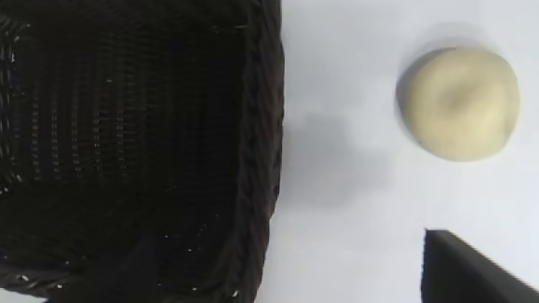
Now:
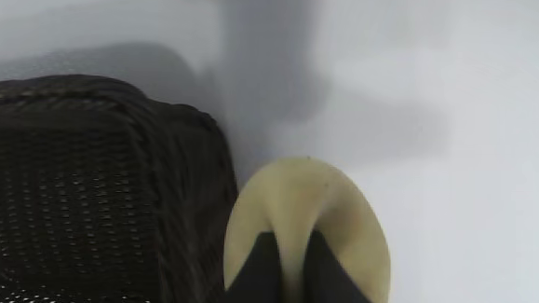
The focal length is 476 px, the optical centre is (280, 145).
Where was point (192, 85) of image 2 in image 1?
out of view
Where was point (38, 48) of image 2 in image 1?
out of view
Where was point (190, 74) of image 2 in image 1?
out of view
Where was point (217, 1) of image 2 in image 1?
out of view
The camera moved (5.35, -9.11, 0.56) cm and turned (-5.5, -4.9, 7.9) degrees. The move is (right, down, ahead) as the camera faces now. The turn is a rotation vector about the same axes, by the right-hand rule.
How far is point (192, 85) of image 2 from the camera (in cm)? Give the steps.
Match in image 1: out of view, so can't triangulate
Depth ~ 31.7 cm
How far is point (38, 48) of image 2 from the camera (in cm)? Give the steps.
Match in image 1: out of view, so can't triangulate
Depth ~ 36.5 cm
